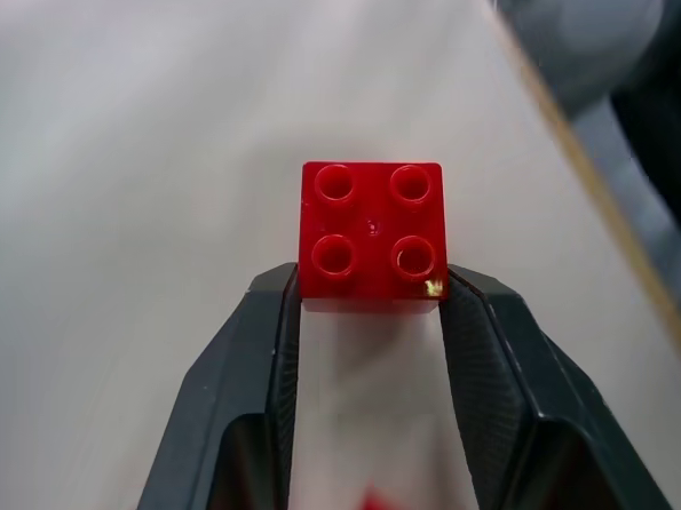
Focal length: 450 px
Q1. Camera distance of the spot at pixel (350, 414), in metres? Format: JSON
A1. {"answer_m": 0.109}

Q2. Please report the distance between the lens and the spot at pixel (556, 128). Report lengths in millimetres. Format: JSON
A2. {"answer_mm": 139}

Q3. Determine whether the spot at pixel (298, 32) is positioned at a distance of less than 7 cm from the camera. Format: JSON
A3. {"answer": false}

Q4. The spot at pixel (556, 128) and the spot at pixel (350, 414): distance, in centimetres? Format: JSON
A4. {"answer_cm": 10.6}

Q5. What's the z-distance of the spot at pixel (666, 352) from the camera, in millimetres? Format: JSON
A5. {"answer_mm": 113}

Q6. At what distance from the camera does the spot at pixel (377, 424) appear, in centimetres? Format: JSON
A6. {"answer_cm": 10.8}

